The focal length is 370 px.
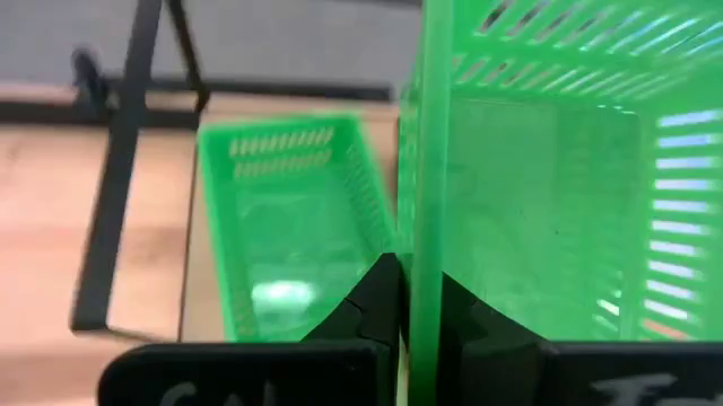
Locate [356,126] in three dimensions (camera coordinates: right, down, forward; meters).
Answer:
(-0.006, -0.059, 0.272)

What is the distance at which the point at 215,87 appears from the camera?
377 mm

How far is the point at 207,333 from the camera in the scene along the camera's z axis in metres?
0.277

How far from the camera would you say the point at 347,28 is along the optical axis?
1667mm

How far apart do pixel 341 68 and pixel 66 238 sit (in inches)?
55.75

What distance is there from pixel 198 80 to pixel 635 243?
0.320m

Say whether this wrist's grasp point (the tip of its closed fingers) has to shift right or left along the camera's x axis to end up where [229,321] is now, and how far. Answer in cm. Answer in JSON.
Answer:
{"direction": "left", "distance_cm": 8.6}

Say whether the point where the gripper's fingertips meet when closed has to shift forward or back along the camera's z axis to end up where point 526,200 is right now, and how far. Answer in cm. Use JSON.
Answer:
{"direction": "forward", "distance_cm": 7.4}

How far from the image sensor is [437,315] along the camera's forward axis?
0.067 meters

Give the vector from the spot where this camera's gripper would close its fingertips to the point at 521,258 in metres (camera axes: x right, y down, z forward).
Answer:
(0.067, 0.007, 0.071)

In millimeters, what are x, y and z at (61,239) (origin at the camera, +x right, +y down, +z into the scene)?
(-247, 27, 295)

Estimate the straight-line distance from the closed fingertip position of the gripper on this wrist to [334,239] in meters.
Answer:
0.204

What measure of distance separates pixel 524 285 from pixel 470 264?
30 mm

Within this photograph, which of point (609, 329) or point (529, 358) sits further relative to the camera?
point (609, 329)

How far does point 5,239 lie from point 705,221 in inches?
18.07

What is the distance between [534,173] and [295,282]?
19.4cm

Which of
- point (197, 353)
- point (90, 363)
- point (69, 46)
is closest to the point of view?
point (197, 353)

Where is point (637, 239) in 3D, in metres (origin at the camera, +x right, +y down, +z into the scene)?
(0.144, 0.017, 0.191)

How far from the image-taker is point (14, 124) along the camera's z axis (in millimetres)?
321

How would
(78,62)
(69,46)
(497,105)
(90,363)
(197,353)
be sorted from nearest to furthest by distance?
(197,353)
(497,105)
(90,363)
(78,62)
(69,46)

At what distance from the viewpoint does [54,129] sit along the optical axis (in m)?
0.328

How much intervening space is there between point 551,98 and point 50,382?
1.225 ft

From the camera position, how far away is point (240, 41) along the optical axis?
1507mm

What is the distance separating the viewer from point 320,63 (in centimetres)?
154.7

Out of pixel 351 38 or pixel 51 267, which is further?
pixel 351 38

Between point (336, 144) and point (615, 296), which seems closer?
point (615, 296)

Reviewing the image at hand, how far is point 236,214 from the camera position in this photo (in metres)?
0.295
